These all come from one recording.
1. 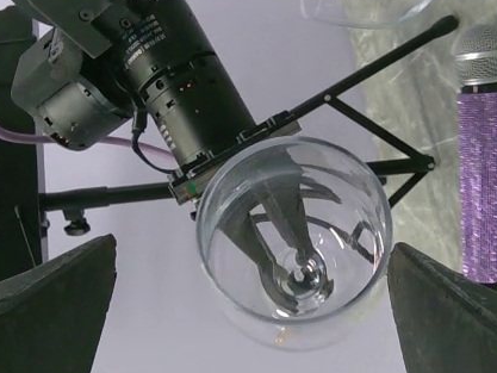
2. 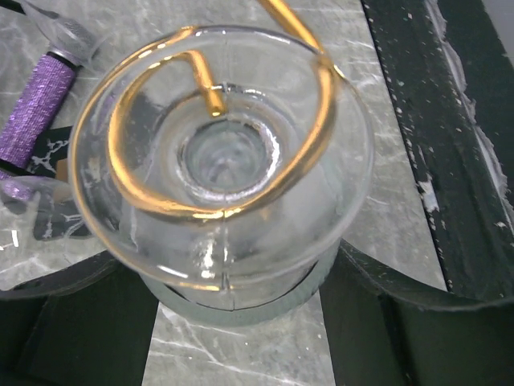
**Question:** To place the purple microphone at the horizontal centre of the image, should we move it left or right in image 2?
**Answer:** Right.

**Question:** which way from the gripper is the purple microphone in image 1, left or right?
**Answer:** Right.

